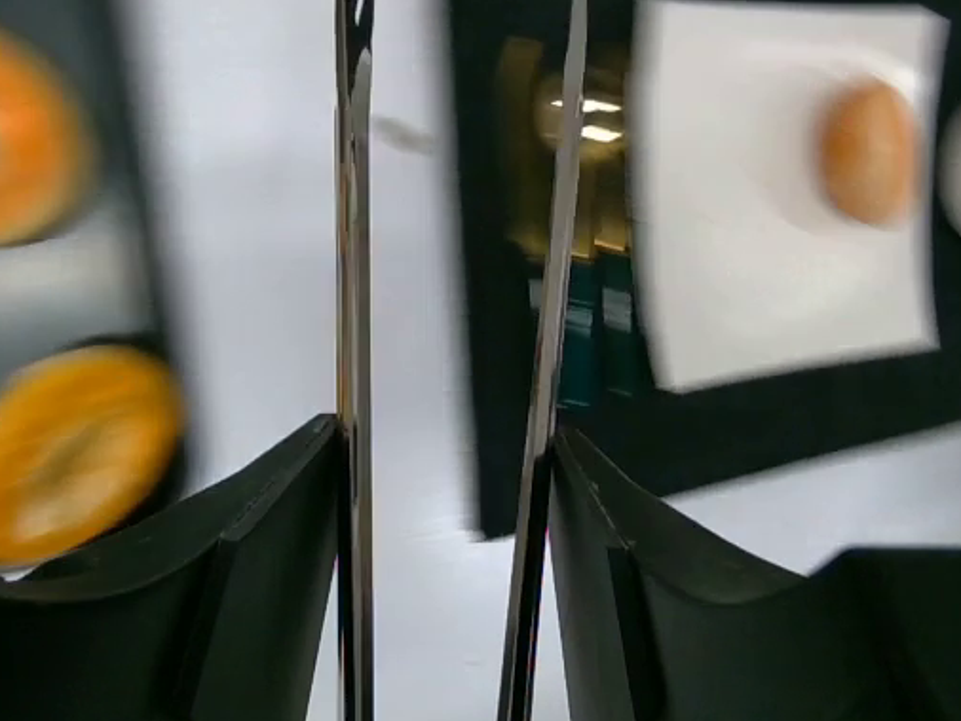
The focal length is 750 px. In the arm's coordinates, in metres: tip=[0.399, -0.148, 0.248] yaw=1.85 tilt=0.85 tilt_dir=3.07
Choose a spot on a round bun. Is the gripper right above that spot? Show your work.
Round bun: pixel (866, 156)
Spot straight below the gripper: (294, 340)
Error right in the image ≈ 0.325 m
Error up in the image ≈ 0.102 m
Image right, in the arm's axes = (cos(yaw), sin(yaw)) = (cos(1.85), sin(1.85)) = (-0.276, 0.961)
Image up, in the arm's axes = (-sin(yaw), cos(yaw)) = (-0.961, -0.276)
Move = error right × image right + error up × image up = 0.325 × (-0.276, 0.961) + 0.102 × (-0.961, -0.276) = (-0.188, 0.284) m
Goal = tip + move = (0.399, -0.148) + (-0.188, 0.284) = (0.211, 0.136) m
Length of the move = √((-0.188)² + 0.284²) = 0.341 m
Lined up (within 0.02 m)? 0.341 ≥ 0.02, so no
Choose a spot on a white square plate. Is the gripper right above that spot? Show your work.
White square plate: pixel (762, 283)
Spot straight below the gripper: (294, 340)
Error right in the image ≈ 0.271 m
Error up in the image ≈ 0.027 m
Image right, in the arm's axes = (cos(yaw), sin(yaw)) = (cos(1.85), sin(1.85)) = (-0.276, 0.961)
Image up, in the arm's axes = (-sin(yaw), cos(yaw)) = (-0.961, -0.276)
Move = error right × image right + error up × image up = 0.271 × (-0.276, 0.961) + 0.027 × (-0.961, -0.276) = (-0.101, 0.253) m
Goal = tip + move = (0.399, -0.148) + (-0.101, 0.253) = (0.298, 0.105) m
Length of the move = √((-0.101)² + 0.253²) = 0.272 m
Lined up (within 0.02 m)? 0.272 ≥ 0.02, so no
